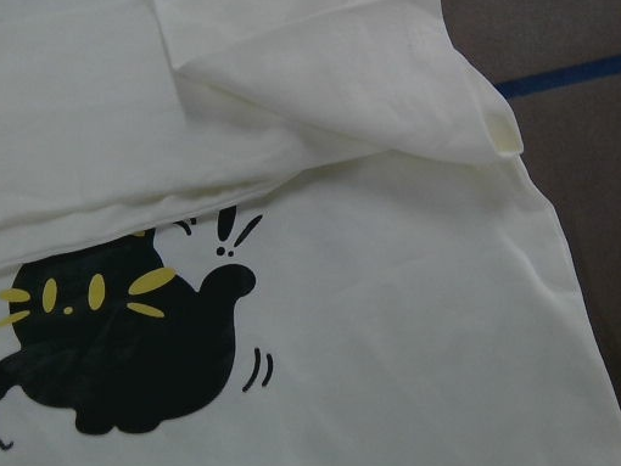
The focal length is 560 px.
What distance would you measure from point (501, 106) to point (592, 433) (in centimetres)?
15.4

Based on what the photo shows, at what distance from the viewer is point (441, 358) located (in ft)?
0.836

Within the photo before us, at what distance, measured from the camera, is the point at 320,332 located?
273 mm

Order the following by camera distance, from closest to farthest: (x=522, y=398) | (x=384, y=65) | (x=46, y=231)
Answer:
1. (x=522, y=398)
2. (x=384, y=65)
3. (x=46, y=231)

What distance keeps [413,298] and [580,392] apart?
0.082 meters

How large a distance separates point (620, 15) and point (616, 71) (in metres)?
0.032

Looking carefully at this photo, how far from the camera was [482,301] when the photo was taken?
0.841 feet

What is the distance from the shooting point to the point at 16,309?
0.326m

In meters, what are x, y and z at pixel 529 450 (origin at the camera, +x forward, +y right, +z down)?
(0.235, 0.093, 0.093)

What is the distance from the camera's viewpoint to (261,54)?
298 mm

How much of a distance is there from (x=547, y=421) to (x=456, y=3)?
217 mm

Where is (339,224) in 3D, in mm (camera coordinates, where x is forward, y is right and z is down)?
(284, 15, -4)

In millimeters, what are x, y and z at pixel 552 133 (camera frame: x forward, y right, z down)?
(269, 118, -49)

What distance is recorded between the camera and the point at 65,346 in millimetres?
311

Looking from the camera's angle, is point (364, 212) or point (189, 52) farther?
point (189, 52)

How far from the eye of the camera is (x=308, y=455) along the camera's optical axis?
26.0 cm

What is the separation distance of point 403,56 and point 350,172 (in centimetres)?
6.5

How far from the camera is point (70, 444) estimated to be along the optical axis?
0.968ft

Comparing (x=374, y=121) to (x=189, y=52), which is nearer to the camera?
(x=374, y=121)

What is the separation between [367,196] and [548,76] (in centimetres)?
11.0

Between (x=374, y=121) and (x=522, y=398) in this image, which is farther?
(x=374, y=121)

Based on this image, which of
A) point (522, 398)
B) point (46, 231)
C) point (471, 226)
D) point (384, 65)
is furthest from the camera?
point (46, 231)

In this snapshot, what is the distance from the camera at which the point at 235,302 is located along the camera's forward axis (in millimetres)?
290
